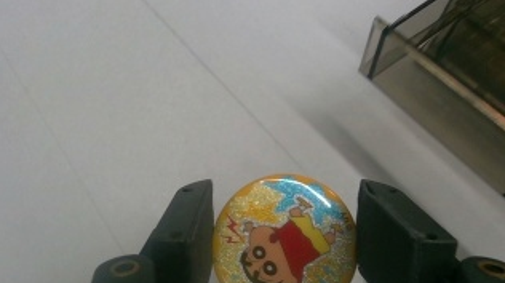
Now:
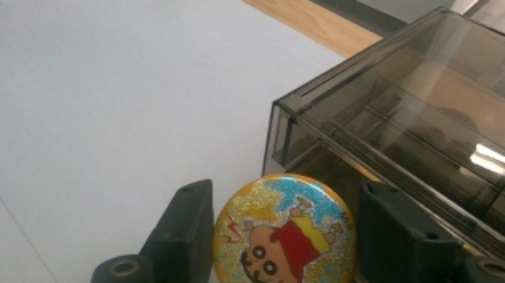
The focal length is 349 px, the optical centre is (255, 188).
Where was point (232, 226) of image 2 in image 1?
moved
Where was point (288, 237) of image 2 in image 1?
moved
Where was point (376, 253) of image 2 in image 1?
on the gripper
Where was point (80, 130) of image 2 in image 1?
out of view
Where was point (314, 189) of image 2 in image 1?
moved
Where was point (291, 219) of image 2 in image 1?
moved
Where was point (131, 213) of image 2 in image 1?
[286, 33]
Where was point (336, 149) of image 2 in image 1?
moved
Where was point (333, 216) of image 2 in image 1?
moved
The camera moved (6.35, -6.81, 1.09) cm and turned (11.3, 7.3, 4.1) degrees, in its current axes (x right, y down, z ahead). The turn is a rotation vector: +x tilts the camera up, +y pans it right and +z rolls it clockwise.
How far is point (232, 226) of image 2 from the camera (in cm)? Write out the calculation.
Same point in image 1: it moved, so can't triangulate
Depth by eye: about 8.7 cm
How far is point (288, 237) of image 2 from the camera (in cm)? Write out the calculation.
Same point in image 1: it moved, so can't triangulate
Depth by eye: about 8.5 cm
